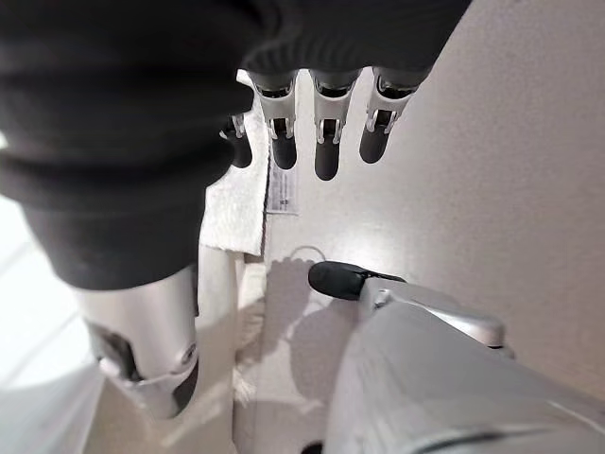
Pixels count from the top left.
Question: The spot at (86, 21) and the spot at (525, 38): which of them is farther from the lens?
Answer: spot at (525, 38)

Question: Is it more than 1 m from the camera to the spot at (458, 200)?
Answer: no

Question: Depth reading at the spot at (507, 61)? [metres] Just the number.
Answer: 0.579

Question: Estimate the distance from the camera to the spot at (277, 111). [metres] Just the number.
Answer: 0.152

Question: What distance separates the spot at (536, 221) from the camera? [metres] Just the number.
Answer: 0.558

